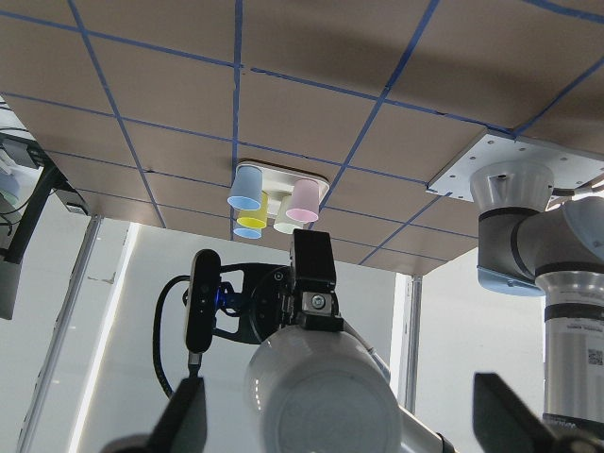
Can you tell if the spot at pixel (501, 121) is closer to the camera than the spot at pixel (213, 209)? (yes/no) yes
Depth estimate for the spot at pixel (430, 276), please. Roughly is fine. 1743 millimetres
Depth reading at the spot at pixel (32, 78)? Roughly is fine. 804 millimetres
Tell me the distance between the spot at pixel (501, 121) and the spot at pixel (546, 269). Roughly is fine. 253 millimetres
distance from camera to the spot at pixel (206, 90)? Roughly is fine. 762 millimetres
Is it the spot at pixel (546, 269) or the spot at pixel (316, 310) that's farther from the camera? the spot at pixel (546, 269)
